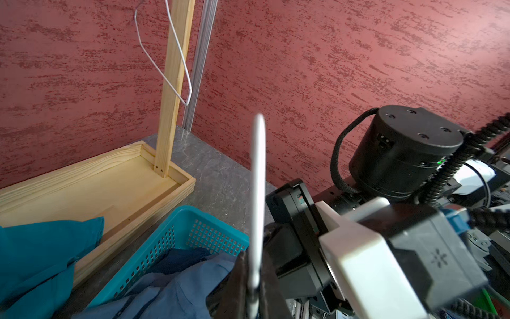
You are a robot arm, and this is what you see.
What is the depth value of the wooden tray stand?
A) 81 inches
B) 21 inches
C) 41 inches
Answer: B) 21 inches
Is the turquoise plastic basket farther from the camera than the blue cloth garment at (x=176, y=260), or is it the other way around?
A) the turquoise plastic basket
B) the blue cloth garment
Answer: A) the turquoise plastic basket
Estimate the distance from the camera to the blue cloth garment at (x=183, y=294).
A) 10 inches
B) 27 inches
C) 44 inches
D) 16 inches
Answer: A) 10 inches
